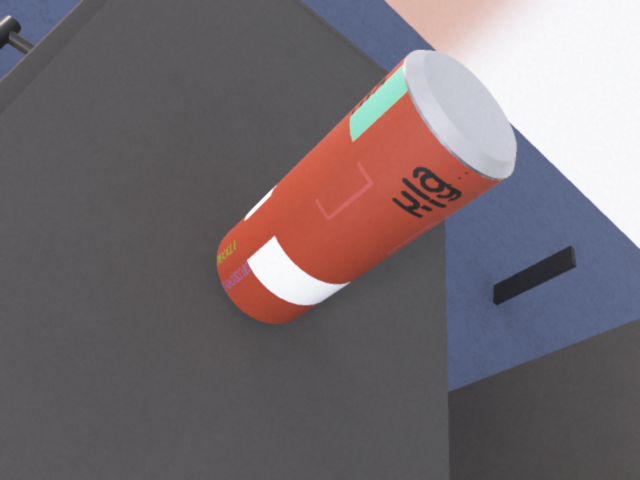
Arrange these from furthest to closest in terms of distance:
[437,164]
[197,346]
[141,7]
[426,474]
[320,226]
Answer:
[141,7] > [426,474] > [197,346] > [320,226] > [437,164]

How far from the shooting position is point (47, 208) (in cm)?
21.4

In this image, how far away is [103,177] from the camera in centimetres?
23.7

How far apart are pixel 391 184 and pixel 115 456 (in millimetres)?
133

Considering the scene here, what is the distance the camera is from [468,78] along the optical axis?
0.617ft

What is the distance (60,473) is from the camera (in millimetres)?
173

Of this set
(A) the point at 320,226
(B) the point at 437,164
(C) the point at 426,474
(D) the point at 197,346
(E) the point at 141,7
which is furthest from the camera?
(E) the point at 141,7

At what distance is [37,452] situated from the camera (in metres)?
0.172

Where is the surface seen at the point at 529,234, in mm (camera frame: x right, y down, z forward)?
(1588, -42, 4057)

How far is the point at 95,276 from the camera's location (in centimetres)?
21.3

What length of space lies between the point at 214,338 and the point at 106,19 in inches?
7.20

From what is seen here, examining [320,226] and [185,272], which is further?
[185,272]

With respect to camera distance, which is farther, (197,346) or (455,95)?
(197,346)

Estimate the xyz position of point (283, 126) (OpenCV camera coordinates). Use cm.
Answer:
(-2.3, -7.1, 33.6)

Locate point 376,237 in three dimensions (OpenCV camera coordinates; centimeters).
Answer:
(2.0, -0.1, 19.3)

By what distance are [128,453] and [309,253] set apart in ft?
0.315

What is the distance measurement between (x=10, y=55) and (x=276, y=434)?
7.388ft

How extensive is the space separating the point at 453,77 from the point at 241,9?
241mm

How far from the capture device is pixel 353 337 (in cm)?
28.4

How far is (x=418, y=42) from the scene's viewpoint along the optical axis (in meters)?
4.572

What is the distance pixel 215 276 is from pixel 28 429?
9.8 centimetres

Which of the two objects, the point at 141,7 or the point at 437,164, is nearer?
the point at 437,164

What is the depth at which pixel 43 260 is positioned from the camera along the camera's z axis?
0.667ft
